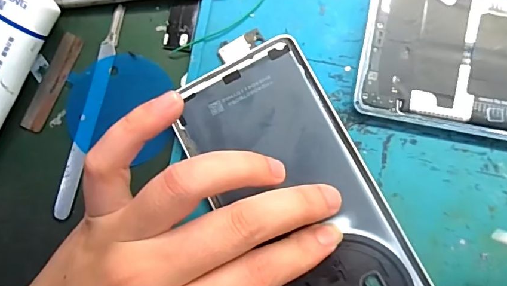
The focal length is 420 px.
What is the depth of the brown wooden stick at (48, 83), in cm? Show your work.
Endpoints: (75, 35), (29, 131)
True size: about 5.8 cm
Size in the image = sqrt((75 - 29)^2 + (131 - 35)^2) = 106 px
Distance from the camera = focal length * true size / size in the image = 420 * 5.8 / 106 = 23.0 cm
